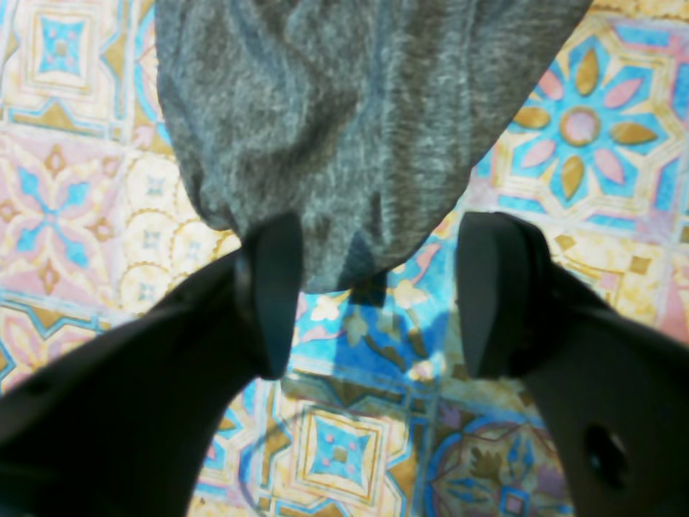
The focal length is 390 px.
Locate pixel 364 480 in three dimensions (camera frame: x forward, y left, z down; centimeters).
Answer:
(20.0, -1.1, 11.5)

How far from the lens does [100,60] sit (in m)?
0.225

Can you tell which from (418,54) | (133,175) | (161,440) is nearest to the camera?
(161,440)

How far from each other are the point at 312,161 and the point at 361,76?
1.67 inches

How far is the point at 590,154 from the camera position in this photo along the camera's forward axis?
0.161 m

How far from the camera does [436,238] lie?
18.1 cm

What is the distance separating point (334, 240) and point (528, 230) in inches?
4.41

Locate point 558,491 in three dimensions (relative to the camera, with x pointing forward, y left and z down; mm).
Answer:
(174, -102, 112)

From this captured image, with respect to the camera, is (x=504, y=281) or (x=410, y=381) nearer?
(x=504, y=281)

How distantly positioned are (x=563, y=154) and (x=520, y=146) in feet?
0.062

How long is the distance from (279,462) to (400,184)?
6.29 inches

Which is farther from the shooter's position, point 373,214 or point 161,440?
point 373,214

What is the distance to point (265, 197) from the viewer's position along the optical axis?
18.6 cm

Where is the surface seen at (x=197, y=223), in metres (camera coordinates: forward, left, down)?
(0.216, 0.076, -0.018)

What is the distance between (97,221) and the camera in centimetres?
23.2

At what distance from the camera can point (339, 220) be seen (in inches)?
6.98

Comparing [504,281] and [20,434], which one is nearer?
[20,434]

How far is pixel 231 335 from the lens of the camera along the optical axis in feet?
0.278

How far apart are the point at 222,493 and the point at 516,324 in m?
0.215

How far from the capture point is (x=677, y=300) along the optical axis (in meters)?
0.155

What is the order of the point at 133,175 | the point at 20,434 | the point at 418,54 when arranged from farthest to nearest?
the point at 133,175 → the point at 418,54 → the point at 20,434

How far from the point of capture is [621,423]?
0.058 m

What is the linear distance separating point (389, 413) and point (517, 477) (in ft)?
0.226
